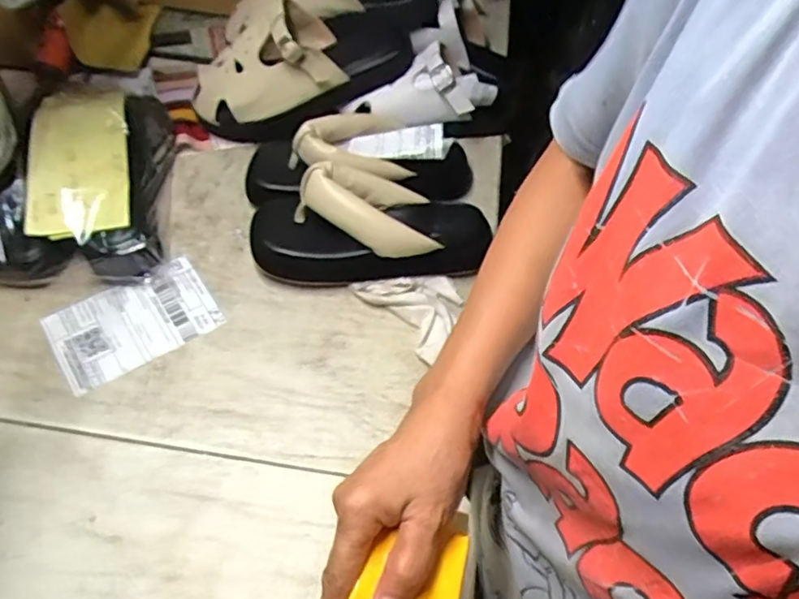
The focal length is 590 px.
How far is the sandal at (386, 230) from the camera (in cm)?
61.2
